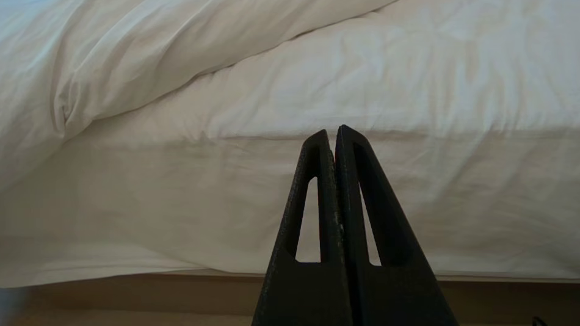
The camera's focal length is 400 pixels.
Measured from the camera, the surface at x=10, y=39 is 386 millimeters away.
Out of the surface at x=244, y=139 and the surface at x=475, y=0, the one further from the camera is the surface at x=475, y=0.
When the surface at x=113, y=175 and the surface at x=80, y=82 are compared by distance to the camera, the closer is the surface at x=80, y=82.
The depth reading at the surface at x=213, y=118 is 433 millimeters.
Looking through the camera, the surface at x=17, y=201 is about 534 millimeters away.
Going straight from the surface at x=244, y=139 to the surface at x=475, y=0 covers 350 millimeters.
